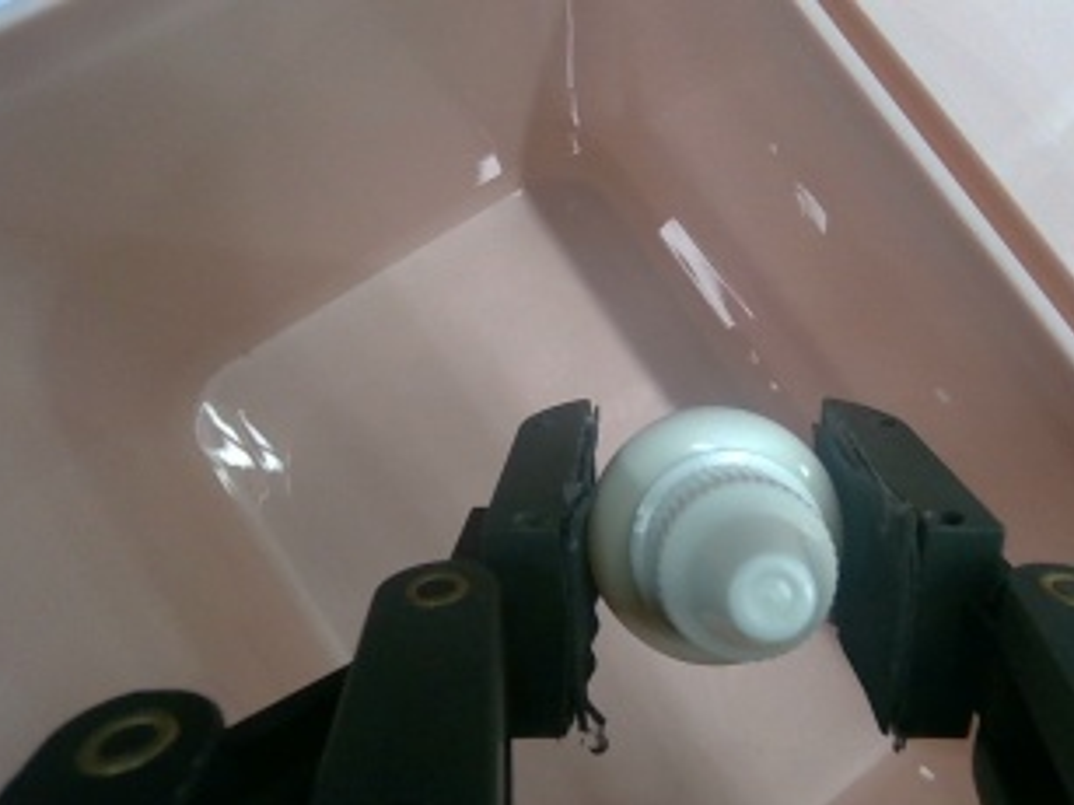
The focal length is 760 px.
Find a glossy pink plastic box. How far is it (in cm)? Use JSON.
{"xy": [313, 232], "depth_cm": 19.5}
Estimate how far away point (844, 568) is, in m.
0.089
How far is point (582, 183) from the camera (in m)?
0.243
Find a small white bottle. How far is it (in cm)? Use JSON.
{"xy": [711, 530], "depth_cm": 7.5}
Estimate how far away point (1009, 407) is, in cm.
13.8
